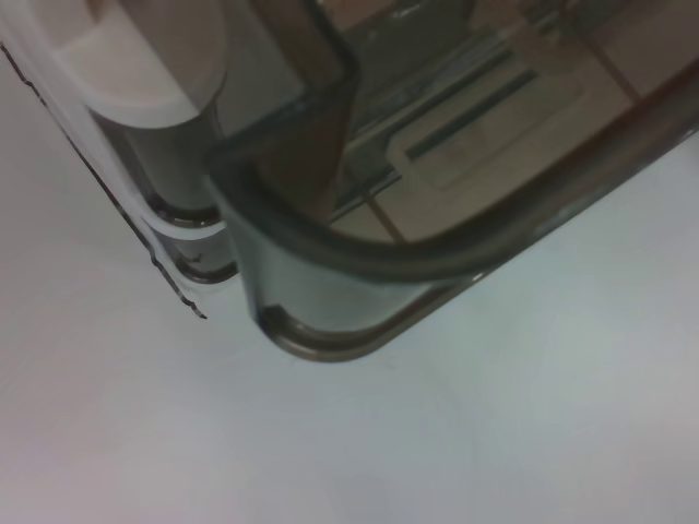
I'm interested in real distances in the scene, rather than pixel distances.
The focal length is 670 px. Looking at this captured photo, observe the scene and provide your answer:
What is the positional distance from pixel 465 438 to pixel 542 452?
0.124 ft

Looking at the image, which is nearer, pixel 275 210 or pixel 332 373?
pixel 275 210

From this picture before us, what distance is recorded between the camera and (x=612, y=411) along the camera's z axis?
331 millimetres

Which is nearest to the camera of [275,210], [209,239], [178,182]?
[275,210]

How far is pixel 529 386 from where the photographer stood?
33.1 centimetres

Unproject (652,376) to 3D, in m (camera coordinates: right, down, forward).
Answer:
(0.150, 0.053, 0.333)

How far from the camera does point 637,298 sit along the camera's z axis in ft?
1.10

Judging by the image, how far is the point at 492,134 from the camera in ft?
1.05

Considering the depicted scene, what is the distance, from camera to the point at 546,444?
329 mm

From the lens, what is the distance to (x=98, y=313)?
32.8 cm

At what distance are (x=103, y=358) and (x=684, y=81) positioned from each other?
0.31 meters

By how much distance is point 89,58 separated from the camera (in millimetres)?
140

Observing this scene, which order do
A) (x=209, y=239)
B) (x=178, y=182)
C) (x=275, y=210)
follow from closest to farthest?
(x=275, y=210) < (x=178, y=182) < (x=209, y=239)

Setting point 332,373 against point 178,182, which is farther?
point 332,373

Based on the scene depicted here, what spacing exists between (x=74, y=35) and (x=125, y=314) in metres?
0.21

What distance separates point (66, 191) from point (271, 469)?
0.555ft

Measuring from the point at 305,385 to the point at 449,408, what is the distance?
0.07 metres

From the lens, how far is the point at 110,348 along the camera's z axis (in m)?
0.33

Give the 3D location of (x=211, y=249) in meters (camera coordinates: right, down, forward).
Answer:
(-0.058, -0.008, 0.283)

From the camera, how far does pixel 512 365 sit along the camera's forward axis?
33.2 cm

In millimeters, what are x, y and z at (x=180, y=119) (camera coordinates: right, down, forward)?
(-36, -33, 146)

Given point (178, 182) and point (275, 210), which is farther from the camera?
point (178, 182)

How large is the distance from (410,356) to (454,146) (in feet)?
0.34
